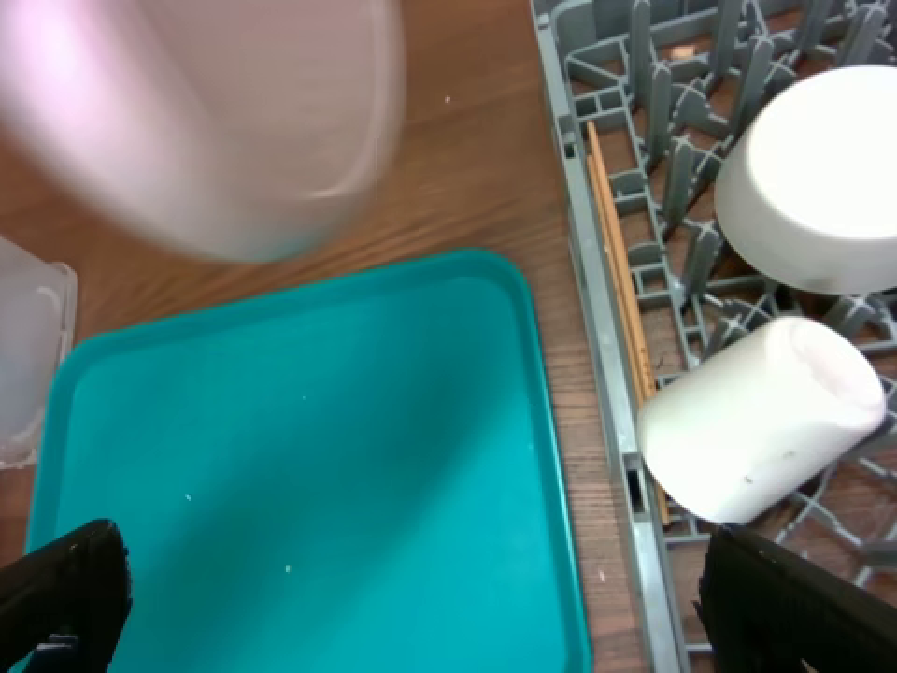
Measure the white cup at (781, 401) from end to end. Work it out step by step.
Physical span: about 9.9 cm
Endpoints: (662, 485), (855, 350)
Span in pixels = sqrt((855 - 662)^2 + (485 - 350)^2) = 236 px
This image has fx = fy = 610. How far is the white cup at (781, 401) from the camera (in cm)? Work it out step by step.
Depth = focal length * physical span / span in pixels = 610 * 9.9 / 236 = 25.6 cm
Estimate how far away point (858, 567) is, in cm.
30.3
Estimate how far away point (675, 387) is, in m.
0.29
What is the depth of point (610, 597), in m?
0.34
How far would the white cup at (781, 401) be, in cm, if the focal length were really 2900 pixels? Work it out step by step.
Depth = focal length * physical span / span in pixels = 2900 * 9.9 / 236 = 121.7 cm
